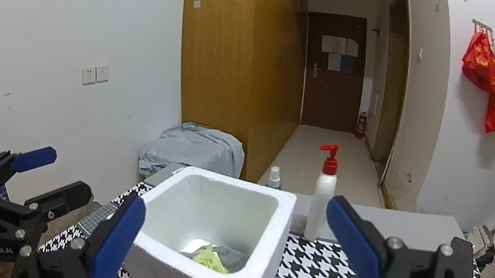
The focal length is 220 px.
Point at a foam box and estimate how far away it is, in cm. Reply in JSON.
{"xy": [245, 217], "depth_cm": 30.9}
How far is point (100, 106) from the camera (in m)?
1.053
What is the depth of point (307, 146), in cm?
289.2
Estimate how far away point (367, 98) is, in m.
3.239
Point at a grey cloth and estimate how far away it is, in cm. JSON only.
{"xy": [192, 144], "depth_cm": 144.3}
